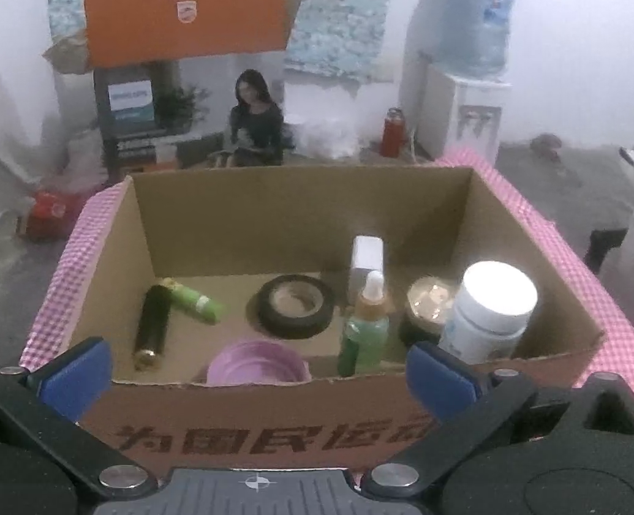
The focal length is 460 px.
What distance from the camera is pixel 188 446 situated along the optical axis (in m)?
0.24

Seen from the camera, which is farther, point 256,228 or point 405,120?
point 405,120

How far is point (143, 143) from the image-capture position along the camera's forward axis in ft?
3.31

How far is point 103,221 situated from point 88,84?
1292 millimetres

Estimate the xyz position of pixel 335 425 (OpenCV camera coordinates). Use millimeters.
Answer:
(12, 91, 237)

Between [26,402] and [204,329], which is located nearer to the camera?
[26,402]

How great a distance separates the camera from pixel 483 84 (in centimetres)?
154.5

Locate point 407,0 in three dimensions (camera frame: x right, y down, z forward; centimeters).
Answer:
(37.5, -97.4, 154.3)

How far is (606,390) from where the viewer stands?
0.263 feet

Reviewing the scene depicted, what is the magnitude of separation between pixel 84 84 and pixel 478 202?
158.0 centimetres

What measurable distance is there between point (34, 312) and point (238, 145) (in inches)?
26.09

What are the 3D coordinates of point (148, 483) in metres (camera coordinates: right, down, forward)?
(-0.024, 0.034, 0.060)

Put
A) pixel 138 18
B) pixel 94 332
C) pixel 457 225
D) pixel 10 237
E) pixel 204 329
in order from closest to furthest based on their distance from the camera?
pixel 94 332 → pixel 204 329 → pixel 457 225 → pixel 138 18 → pixel 10 237

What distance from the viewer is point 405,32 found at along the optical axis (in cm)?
162.0

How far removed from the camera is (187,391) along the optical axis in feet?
0.66

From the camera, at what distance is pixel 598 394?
0.262ft

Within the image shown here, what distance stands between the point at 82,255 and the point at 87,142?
45.47 inches

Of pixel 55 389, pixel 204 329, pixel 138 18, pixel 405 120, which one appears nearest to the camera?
pixel 55 389

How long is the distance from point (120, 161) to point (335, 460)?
37.71 inches

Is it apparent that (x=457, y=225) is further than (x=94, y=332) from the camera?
Yes

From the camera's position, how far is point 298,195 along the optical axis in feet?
1.30

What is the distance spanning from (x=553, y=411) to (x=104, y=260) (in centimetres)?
27.3

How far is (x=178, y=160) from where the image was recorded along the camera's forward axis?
1063mm
